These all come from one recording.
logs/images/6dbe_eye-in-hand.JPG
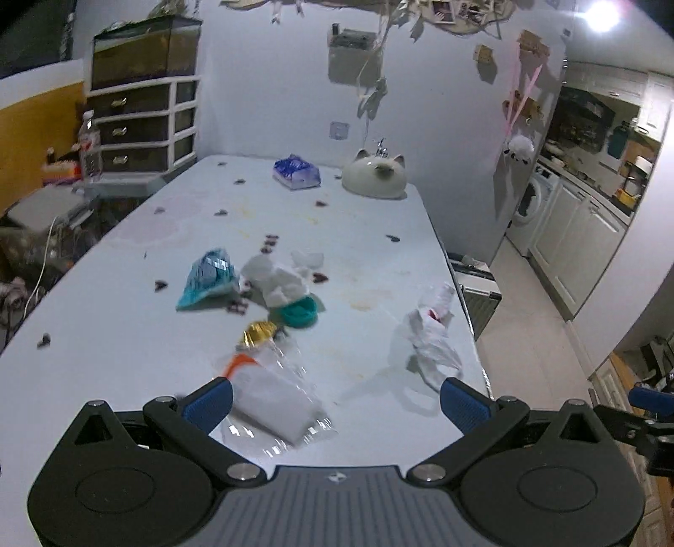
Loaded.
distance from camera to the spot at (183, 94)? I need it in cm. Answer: 68.8 centimetres
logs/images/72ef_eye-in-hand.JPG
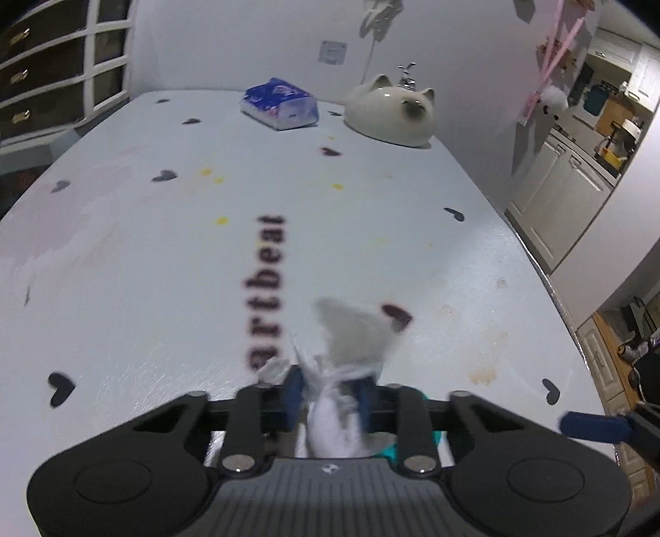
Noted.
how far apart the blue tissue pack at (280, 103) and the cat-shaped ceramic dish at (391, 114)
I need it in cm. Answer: 19.3 centimetres
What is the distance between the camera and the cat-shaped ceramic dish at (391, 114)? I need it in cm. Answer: 45.6 centimetres
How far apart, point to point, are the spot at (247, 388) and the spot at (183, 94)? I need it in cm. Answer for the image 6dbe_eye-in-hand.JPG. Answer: 88.9 centimetres
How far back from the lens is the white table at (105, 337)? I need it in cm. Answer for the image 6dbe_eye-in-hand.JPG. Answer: 34.0 centimetres
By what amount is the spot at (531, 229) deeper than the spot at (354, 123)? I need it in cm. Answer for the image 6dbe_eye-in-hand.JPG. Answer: 147.0 centimetres
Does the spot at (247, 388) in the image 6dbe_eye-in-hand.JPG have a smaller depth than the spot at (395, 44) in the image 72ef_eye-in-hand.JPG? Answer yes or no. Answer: Yes
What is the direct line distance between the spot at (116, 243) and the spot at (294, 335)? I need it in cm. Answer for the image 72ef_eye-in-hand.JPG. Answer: 18.1 centimetres
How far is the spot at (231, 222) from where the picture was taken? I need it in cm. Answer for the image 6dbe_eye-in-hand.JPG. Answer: 60.1 centimetres
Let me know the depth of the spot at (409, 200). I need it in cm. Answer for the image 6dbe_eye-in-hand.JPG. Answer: 84.4 centimetres
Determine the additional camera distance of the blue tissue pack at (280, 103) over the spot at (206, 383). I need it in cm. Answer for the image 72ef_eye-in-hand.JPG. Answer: 22.8 centimetres
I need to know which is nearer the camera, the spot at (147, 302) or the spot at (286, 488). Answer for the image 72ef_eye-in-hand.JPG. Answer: The spot at (286, 488)
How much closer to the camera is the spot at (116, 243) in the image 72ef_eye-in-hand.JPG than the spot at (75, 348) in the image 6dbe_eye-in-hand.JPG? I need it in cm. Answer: 9.1 centimetres
